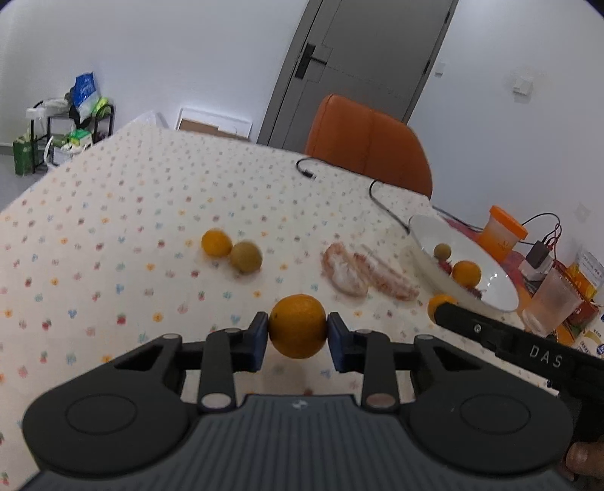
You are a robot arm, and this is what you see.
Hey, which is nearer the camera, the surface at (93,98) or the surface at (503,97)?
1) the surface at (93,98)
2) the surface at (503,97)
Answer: 2
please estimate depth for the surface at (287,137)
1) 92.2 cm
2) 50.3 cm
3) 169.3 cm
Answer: 3
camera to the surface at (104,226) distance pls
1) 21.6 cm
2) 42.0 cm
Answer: 1
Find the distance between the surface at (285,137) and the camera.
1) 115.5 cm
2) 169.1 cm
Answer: 2
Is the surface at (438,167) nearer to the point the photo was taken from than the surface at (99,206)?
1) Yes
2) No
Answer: 2
